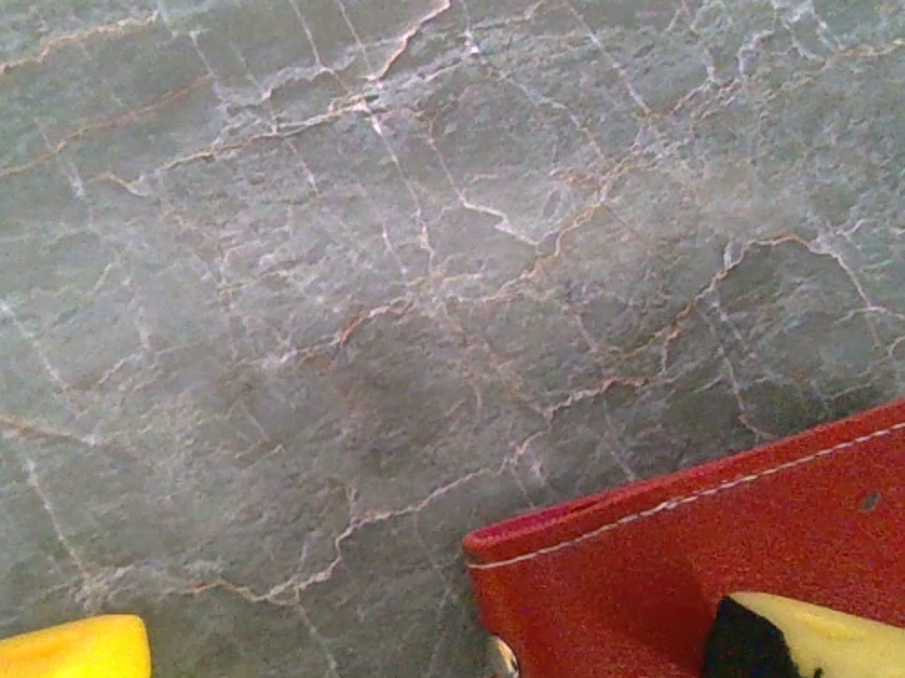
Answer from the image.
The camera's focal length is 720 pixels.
> What is the separation between the fingertips and the red card holder seen at (x=875, y=513) in inches? Answer in a sentence.
Measured at the fingertips, my distance to the red card holder seen at (x=875, y=513) is 2.5 inches.
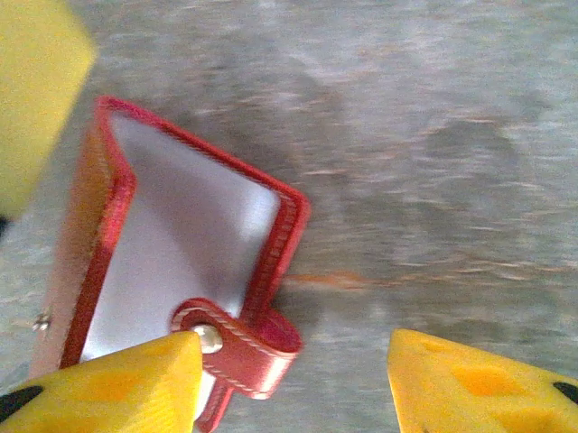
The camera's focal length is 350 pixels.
> What is the separation between the fingertips and the wallet seen at (x=179, y=239) in inches? Answer in a sentence.
Measured at the fingertips, my distance to the wallet seen at (x=179, y=239) is 1.9 inches.
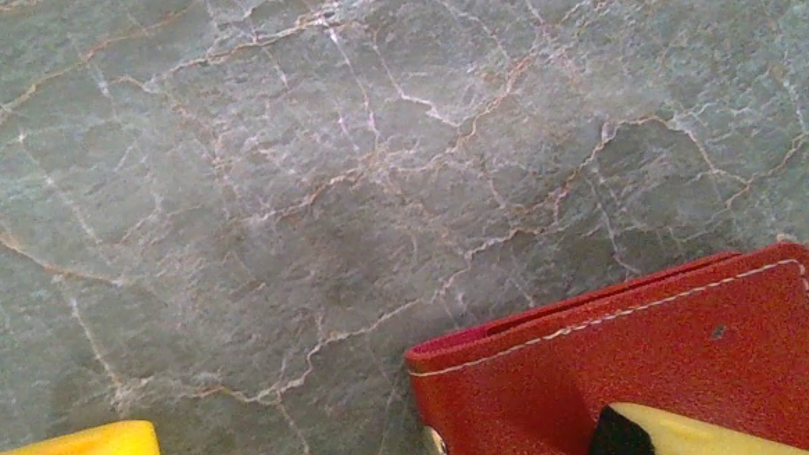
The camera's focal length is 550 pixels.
> What is the separation between the fingertips and the red card holder seen at (x=711, y=340) in inches? Answer in a sentence.
Measured at the fingertips, my distance to the red card holder seen at (x=711, y=340) is 2.4 inches.
